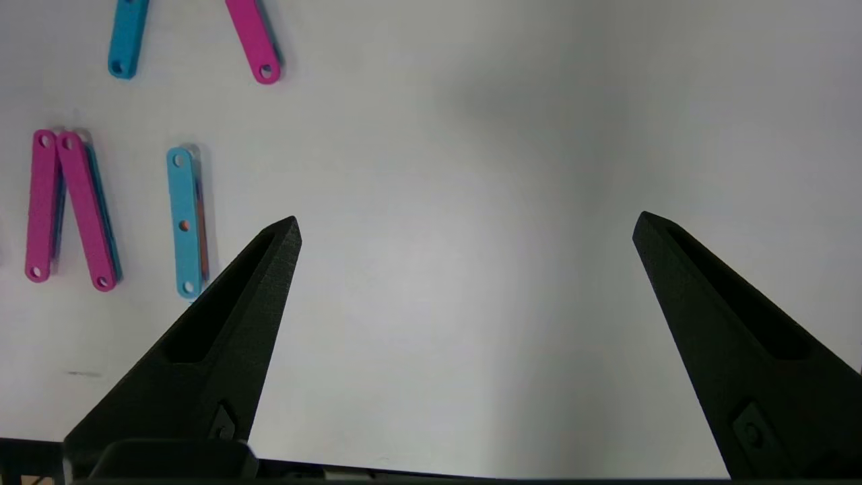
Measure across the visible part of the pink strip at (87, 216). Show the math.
Real size ≈ 12.9 cm
Edge pixels: (66, 131), (106, 291)
Size in pixels = √((106 − 66)² + (291 − 131)²) = 165 px
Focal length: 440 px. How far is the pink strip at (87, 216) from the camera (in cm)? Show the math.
Distance from the camera = focal length × real size / size in pixels = 440 × 12.9 / 165 = 34.4 cm
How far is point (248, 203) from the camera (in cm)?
34.2
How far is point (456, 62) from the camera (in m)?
0.306
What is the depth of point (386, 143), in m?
0.321
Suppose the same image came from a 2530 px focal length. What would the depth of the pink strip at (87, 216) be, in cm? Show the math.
Distance from the camera = focal length × real size / size in pixels = 2530 × 12.9 / 165 = 197.8 cm
